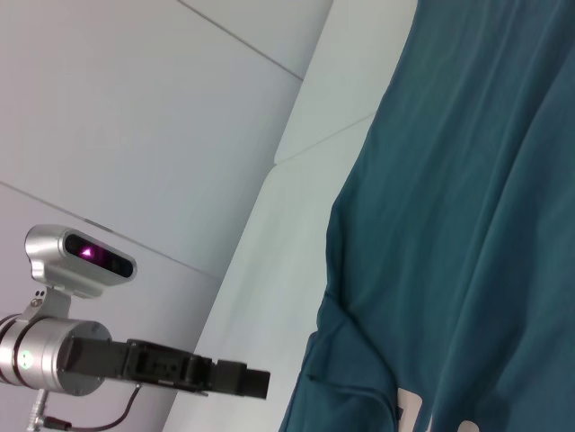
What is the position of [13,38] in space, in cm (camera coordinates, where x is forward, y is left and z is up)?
(81.7, 41.5, 26.8)

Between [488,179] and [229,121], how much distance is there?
2.045 feet

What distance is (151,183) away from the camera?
892 millimetres

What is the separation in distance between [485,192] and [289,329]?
0.925ft

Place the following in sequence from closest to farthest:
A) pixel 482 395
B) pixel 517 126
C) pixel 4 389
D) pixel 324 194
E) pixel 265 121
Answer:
pixel 482 395
pixel 517 126
pixel 324 194
pixel 4 389
pixel 265 121

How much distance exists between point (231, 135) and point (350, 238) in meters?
0.471

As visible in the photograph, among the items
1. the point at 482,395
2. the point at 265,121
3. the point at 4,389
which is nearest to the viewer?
the point at 482,395

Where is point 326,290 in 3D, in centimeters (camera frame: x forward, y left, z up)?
(52.3, -3.2, -6.9)

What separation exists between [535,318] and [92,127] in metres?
0.739

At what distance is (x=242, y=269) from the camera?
0.823 metres

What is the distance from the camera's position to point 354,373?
421mm

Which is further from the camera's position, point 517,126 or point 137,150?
point 137,150

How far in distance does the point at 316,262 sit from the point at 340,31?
1.583ft

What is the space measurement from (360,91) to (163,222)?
390mm

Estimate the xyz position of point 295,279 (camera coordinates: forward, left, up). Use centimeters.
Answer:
(63.9, -0.3, -7.2)

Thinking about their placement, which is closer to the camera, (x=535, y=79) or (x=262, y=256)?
(x=535, y=79)

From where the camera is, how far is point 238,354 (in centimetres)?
69.0

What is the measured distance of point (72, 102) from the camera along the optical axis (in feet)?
2.784

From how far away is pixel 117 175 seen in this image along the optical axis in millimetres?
871

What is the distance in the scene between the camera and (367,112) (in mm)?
673

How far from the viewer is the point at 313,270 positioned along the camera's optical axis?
608 millimetres

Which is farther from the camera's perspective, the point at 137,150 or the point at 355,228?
the point at 137,150

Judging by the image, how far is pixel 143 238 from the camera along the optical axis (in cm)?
88.4
